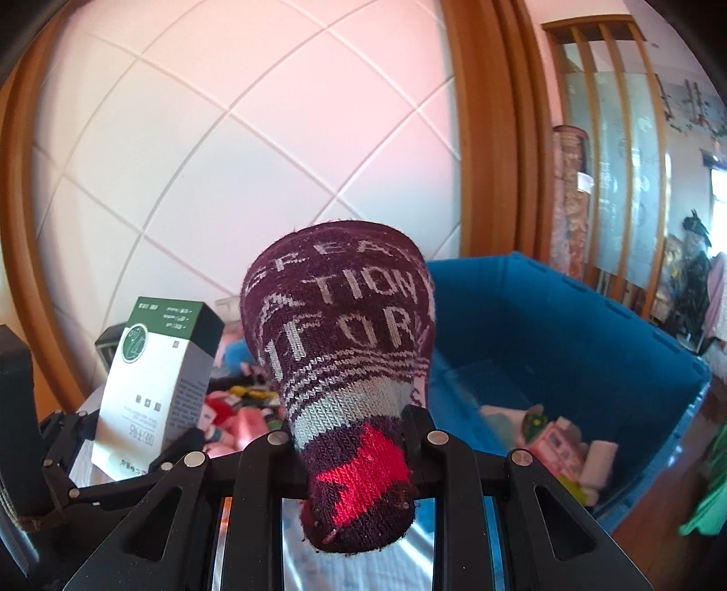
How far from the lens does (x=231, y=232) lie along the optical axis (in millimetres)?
720

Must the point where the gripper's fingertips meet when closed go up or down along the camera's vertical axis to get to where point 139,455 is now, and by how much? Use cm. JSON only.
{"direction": "down", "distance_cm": 5.2}

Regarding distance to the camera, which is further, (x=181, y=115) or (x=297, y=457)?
(x=181, y=115)

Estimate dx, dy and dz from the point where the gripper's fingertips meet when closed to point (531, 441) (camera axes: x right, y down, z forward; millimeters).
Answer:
(309, 196, 260)

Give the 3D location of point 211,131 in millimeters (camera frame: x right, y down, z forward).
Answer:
(-402, -493, 581)

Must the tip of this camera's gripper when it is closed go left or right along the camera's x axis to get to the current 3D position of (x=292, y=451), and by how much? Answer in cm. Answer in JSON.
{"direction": "left", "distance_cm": 2.1}

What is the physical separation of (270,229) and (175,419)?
27.85 inches

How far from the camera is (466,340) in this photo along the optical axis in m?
0.68

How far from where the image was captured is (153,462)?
0.349 feet

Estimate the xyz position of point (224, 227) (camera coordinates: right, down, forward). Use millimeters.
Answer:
(-378, -233, 706)

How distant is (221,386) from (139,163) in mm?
663

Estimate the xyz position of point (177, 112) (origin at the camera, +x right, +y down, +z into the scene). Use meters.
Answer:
(-0.503, -0.551, 0.513)

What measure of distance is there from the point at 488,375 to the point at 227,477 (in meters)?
0.71

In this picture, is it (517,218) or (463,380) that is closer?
(463,380)

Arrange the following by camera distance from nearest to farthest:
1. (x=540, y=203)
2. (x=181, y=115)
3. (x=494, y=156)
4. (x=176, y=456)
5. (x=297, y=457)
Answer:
(x=297, y=457), (x=176, y=456), (x=181, y=115), (x=494, y=156), (x=540, y=203)

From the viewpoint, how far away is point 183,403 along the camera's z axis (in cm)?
14.1

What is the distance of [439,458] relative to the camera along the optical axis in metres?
0.07

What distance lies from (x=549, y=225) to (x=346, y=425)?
4.166 ft

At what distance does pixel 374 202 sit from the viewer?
0.84 metres

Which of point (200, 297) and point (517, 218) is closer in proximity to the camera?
point (200, 297)

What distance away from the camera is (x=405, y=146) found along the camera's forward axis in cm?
79.4

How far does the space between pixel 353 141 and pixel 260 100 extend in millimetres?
310

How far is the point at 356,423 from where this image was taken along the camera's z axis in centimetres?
6.8

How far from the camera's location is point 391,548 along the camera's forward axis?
30.8 centimetres

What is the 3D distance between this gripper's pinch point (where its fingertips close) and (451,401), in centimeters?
12.6

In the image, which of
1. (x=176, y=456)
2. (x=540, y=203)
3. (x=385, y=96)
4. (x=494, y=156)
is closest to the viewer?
(x=176, y=456)

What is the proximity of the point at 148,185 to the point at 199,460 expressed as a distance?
0.84 m
